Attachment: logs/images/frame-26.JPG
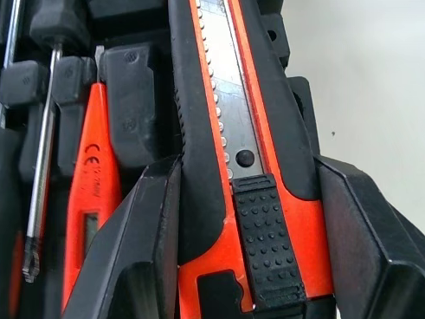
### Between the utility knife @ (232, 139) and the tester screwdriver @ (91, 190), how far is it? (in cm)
Approximately 5.3 centimetres.

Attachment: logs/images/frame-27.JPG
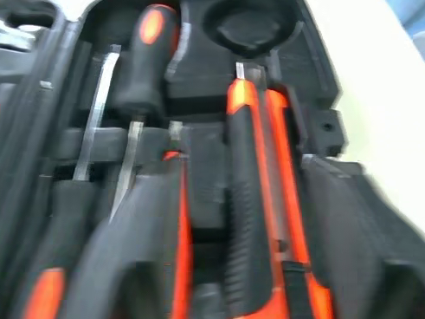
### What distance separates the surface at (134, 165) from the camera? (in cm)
Approximately 15.7 centimetres.

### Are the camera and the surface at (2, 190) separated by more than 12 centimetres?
Yes.

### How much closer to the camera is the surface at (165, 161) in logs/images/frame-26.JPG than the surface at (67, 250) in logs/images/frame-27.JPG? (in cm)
4.0 centimetres.

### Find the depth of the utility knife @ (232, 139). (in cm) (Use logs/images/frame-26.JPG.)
Approximately 10.3 centimetres.

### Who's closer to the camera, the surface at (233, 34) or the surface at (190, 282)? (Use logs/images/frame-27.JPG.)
The surface at (190, 282).

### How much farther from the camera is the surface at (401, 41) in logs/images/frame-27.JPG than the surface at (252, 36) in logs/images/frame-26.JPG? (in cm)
9.6 centimetres.

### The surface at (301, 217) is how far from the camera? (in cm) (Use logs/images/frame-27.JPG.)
Approximately 12.8 centimetres.

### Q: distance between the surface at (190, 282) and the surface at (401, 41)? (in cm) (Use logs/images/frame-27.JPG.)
Approximately 19.4 centimetres.

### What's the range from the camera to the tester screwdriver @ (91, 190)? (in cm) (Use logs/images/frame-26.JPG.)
Approximately 11.9 centimetres.

